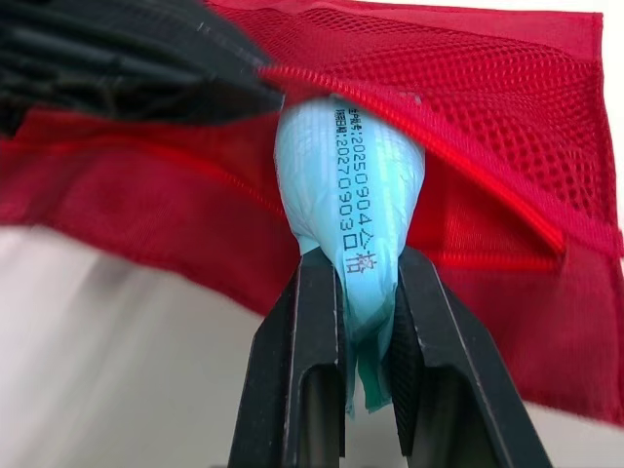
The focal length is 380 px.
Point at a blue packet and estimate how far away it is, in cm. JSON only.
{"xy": [352, 155], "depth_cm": 8.3}
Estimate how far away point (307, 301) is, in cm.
6.5
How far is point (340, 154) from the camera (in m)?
0.083
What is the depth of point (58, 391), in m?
0.112
